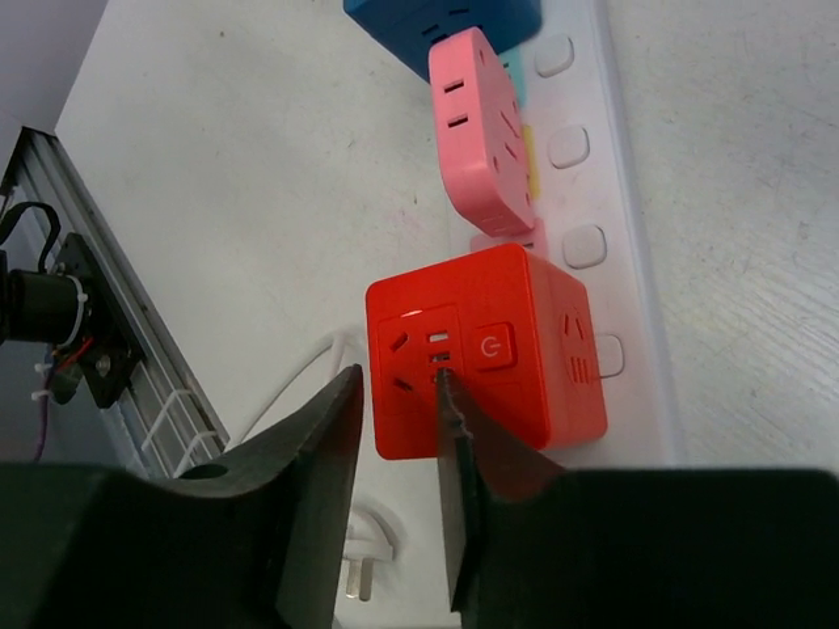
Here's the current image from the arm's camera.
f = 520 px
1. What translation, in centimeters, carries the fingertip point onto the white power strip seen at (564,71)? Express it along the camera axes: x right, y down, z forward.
[6.5, -11.9, 5.8]
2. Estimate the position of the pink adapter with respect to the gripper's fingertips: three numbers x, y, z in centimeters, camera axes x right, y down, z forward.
[2.6, -7.0, 1.0]
